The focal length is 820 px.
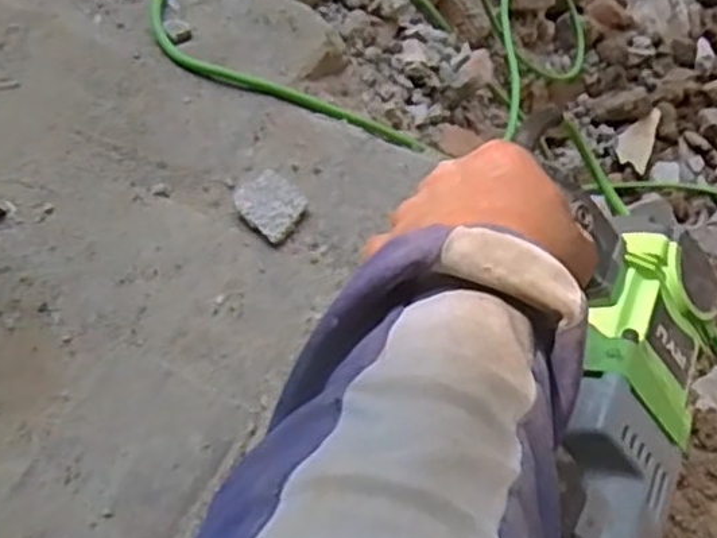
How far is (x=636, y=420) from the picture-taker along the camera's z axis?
0.440 m

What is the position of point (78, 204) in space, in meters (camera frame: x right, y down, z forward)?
(-0.185, -0.042, 0.551)

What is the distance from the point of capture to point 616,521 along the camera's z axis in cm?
41.6

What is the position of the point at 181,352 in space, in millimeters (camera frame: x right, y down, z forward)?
(-105, 50, 488)

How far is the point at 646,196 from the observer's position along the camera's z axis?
1.020m

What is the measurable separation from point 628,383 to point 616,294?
0.061 metres

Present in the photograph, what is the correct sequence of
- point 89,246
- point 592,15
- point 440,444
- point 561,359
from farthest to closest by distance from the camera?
point 592,15, point 89,246, point 561,359, point 440,444

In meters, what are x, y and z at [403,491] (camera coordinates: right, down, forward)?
(0.011, 0.053, 0.194)

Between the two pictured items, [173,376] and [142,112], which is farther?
[142,112]

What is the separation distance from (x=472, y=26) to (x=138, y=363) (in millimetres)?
583

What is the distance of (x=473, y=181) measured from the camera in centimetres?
35.2

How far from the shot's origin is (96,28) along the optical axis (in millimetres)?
653

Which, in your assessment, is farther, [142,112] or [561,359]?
[142,112]

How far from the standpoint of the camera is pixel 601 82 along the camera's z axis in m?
1.054

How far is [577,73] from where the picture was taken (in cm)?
106.1

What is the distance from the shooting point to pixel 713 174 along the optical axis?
3.501 ft

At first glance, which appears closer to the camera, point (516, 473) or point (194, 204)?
point (516, 473)

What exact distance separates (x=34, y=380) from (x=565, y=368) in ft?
1.076

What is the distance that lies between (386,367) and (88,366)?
11.66 inches

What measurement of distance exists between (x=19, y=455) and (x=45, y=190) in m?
0.189

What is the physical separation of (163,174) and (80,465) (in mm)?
210

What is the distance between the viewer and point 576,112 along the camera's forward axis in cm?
105.7

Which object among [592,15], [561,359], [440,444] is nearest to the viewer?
[440,444]
